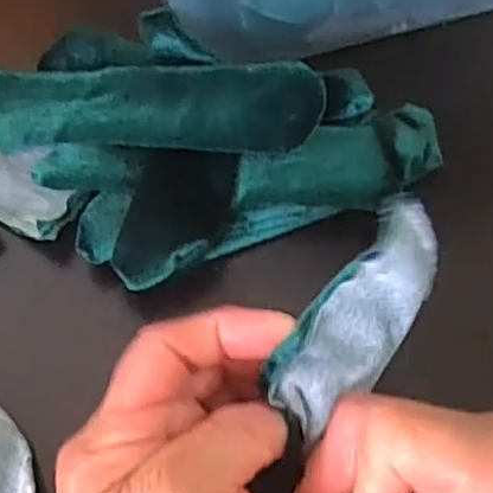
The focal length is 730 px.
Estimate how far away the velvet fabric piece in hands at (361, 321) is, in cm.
26.2
